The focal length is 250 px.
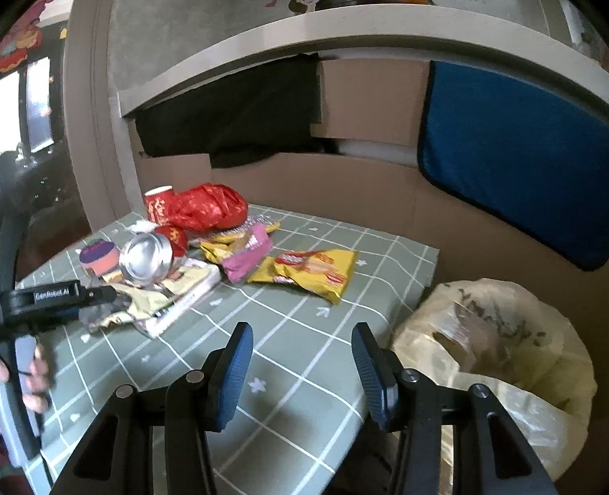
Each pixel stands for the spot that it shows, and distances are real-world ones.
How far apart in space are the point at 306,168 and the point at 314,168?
1.5 cm

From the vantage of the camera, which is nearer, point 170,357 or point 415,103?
point 170,357

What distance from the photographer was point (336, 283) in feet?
0.80

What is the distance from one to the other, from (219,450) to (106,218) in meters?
0.96

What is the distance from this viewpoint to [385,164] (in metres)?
0.33

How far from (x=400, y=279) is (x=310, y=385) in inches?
6.58

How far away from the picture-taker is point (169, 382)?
15.9cm

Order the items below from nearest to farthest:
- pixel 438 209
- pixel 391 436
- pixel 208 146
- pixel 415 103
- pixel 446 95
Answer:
pixel 391 436, pixel 446 95, pixel 415 103, pixel 438 209, pixel 208 146

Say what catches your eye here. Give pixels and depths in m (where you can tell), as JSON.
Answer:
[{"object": "yellow snack bag", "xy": [311, 270], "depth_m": 0.253}, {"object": "yellowish bag", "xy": [494, 345], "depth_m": 0.164}, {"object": "blue cushion", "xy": [518, 150]}]

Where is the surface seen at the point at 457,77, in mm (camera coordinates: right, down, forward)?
(187, -213, 209)

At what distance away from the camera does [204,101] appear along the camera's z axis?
424 millimetres

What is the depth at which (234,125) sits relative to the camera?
0.41 meters

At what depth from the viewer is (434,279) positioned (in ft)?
1.16

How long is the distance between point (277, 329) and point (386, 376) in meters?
0.15

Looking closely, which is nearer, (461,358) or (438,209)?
(461,358)

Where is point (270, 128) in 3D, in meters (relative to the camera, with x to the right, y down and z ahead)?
(-0.056, -0.199, 0.380)

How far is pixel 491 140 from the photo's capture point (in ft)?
0.73

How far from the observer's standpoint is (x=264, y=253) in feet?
0.82
